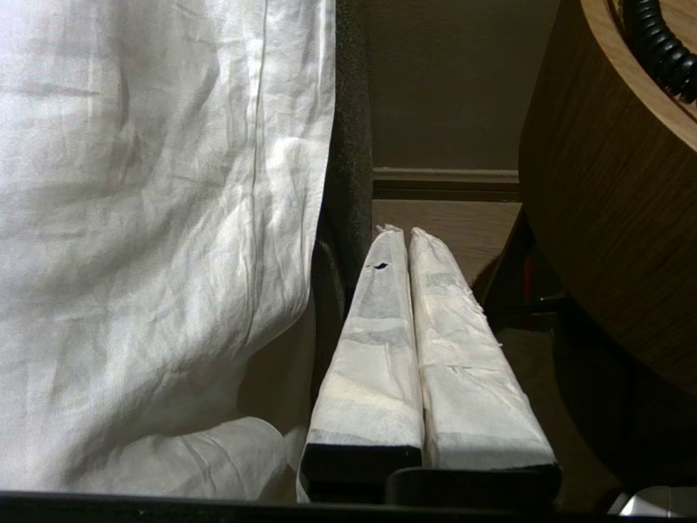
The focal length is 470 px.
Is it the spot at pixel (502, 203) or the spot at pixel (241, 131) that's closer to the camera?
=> the spot at pixel (241, 131)
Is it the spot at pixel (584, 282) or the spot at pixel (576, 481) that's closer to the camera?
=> the spot at pixel (584, 282)
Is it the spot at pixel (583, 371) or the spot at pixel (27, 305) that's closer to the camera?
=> the spot at pixel (27, 305)
